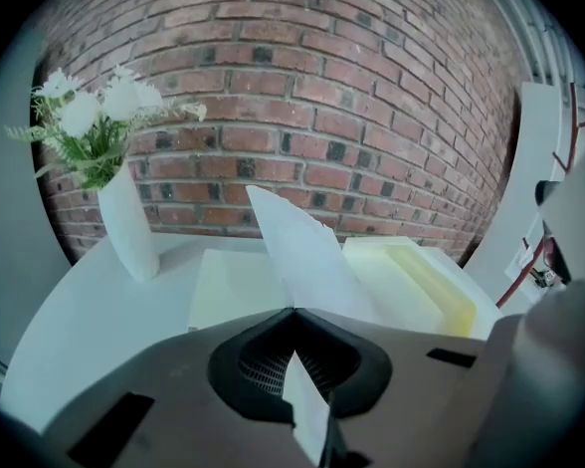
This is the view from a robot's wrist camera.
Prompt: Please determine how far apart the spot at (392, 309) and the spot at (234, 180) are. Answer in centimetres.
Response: The distance is about 40.9 cm.

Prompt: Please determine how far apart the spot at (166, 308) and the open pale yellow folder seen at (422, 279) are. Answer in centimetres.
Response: The distance is about 51.6 cm.

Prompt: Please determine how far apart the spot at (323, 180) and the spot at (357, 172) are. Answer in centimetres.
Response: The distance is about 8.8 cm.

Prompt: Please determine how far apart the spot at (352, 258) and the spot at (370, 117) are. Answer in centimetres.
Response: The distance is about 32.8 cm.

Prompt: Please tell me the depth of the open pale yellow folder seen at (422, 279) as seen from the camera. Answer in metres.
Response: About 0.286 m.

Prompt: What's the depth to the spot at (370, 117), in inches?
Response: The depth is 10.4 in.

